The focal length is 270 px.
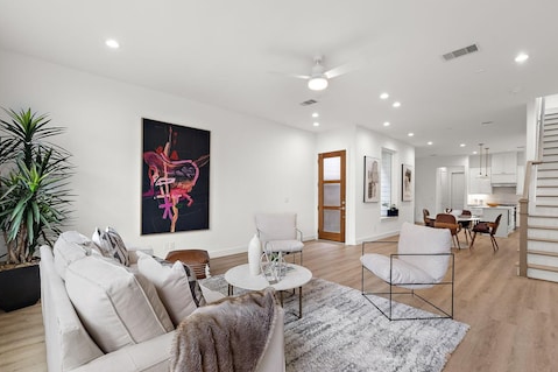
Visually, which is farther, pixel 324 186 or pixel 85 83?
pixel 324 186

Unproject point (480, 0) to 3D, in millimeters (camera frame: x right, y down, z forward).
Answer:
(1680, -1541, 2281)

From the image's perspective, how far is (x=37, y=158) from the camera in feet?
9.82

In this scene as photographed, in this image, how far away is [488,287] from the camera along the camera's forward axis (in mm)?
3496

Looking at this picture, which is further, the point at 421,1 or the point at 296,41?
the point at 296,41

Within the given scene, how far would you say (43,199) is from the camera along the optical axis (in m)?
2.92

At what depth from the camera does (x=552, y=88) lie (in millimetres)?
4112

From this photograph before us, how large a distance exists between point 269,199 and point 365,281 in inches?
113

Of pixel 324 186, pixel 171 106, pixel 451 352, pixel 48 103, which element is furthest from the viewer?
pixel 324 186

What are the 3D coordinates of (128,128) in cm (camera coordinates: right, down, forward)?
(-222, -84, 411)

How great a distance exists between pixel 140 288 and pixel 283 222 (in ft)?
11.6

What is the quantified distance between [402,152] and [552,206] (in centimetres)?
401

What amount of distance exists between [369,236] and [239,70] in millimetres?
5068

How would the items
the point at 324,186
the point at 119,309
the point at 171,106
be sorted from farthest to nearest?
the point at 324,186
the point at 171,106
the point at 119,309

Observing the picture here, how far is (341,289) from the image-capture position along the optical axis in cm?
334

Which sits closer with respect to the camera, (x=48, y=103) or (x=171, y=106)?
(x=48, y=103)

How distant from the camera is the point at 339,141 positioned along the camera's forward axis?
6622 millimetres

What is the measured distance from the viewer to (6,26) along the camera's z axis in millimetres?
2812

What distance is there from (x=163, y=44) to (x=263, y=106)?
2.23 metres

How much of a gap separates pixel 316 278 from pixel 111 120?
12.0 ft

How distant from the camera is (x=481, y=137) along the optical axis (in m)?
7.36

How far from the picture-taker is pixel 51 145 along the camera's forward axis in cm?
349

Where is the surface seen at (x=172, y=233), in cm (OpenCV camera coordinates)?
(-173, 78, 449)
